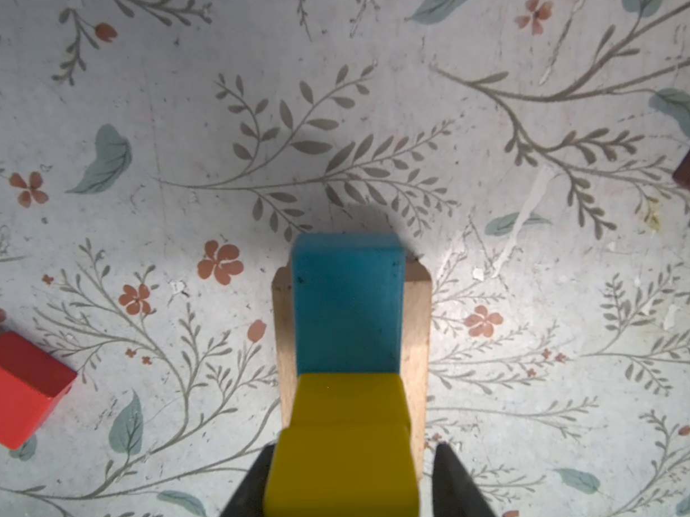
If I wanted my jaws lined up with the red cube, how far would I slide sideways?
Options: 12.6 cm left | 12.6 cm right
12.6 cm left
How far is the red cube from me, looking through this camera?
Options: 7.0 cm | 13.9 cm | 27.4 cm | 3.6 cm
13.9 cm
